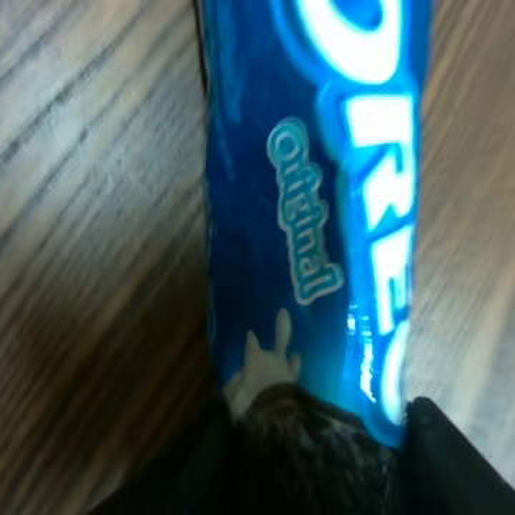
In my own camera frame, to point at the blue cookie packet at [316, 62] I have to go up.
I need to move sideways to line up with the blue cookie packet, and the move is 0.2 centimeters right.
